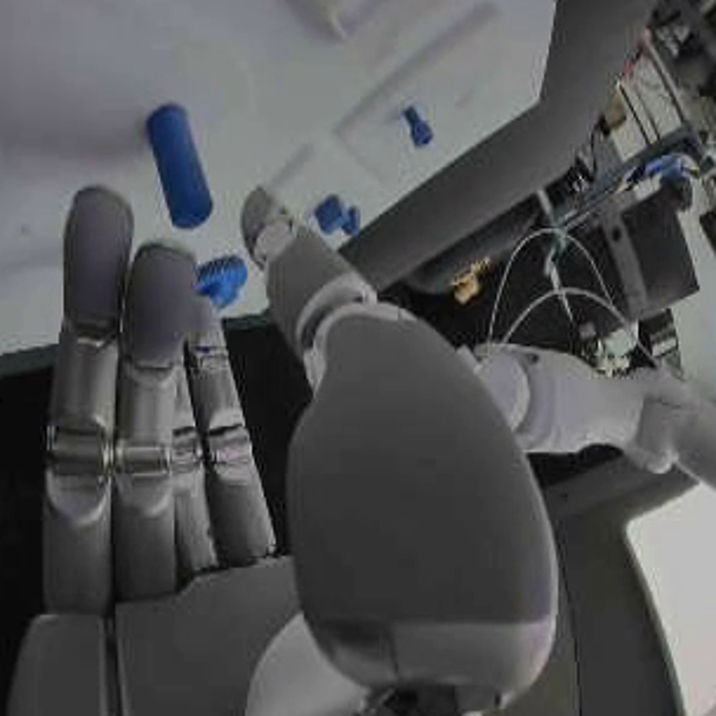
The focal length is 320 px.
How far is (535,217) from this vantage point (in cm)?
118.6

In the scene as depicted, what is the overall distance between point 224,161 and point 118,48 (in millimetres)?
82

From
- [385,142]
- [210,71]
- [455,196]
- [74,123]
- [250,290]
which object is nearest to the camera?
[74,123]

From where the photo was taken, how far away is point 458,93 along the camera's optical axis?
0.614 ft

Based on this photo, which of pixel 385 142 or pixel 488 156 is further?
pixel 488 156

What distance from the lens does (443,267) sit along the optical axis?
1.455m

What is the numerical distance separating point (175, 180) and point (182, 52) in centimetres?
4.0

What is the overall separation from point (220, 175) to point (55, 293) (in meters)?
0.115

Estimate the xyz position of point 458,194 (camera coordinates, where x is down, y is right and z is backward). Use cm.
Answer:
(-17.5, 14.1, -40.8)

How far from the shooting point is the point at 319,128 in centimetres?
16.3

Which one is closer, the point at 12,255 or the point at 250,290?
the point at 12,255

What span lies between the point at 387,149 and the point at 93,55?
19.1 cm

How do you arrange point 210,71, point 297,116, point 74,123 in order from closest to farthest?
point 74,123
point 210,71
point 297,116

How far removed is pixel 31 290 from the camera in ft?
0.355

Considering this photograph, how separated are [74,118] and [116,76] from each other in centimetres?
2.0

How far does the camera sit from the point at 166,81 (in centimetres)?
8.3

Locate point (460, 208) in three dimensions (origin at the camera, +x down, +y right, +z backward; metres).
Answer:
(-0.183, 0.164, -0.470)

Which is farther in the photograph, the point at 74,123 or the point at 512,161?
the point at 512,161

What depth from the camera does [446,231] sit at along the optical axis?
56.3 cm

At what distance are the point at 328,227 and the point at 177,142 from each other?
148 mm

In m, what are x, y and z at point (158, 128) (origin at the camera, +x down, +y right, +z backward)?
(-0.068, -0.066, -0.086)

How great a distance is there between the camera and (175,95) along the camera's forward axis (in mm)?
91

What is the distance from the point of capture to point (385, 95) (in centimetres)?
15.9
